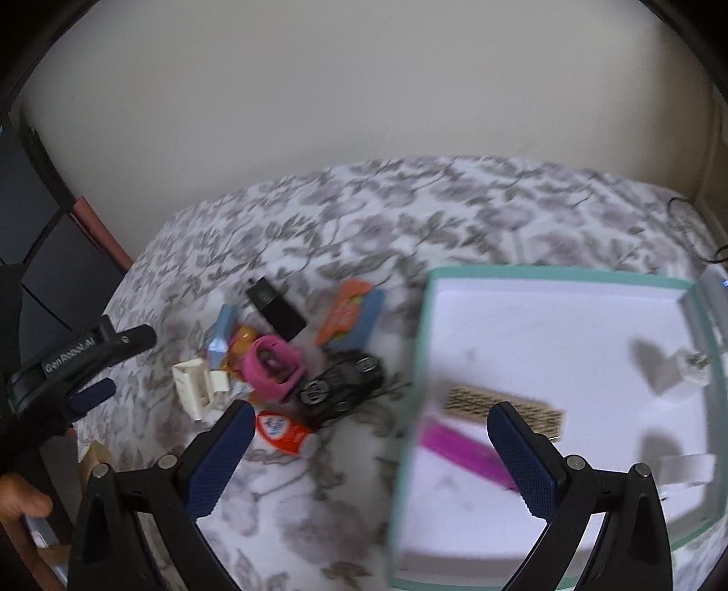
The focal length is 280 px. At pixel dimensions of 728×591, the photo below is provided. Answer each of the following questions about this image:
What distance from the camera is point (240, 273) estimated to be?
0.34 metres

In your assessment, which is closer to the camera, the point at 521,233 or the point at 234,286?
the point at 521,233

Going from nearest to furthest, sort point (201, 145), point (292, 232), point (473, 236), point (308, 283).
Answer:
point (473, 236) < point (308, 283) < point (292, 232) < point (201, 145)

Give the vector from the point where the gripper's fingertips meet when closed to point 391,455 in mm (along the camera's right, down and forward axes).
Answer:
(14, 57, 49)

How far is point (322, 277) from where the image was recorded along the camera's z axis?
28.7cm

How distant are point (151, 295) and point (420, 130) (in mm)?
563

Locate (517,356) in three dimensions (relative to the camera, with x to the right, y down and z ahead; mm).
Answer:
(110, 27, 187)

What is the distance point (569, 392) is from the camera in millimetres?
159

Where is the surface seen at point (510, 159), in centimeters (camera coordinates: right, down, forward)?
(21.2, -24.3, 33.2)

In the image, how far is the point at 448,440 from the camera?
0.535ft

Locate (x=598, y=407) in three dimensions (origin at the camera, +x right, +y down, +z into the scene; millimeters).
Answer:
(165, 63, 145)

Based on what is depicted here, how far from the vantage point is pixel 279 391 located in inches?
7.36

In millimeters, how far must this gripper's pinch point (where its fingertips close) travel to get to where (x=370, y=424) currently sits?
77

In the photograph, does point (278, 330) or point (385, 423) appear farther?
point (278, 330)

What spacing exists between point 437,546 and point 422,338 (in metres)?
0.14

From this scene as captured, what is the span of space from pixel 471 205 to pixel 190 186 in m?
0.73

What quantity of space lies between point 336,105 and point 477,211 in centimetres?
31.2

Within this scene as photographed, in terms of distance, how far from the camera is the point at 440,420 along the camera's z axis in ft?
0.59

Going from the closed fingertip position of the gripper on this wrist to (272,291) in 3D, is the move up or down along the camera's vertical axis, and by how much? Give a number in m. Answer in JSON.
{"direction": "up", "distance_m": 0.062}

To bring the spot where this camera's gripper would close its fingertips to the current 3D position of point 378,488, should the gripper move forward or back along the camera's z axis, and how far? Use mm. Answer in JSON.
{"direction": "forward", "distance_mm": 37}

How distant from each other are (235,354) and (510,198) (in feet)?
1.12

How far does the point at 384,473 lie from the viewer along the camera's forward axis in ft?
0.56

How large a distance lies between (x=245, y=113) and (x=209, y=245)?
0.931 feet

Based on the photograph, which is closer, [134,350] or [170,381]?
[134,350]

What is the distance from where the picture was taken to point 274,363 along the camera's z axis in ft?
0.77

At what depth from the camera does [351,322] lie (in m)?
0.23

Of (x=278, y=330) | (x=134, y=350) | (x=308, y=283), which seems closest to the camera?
(x=134, y=350)
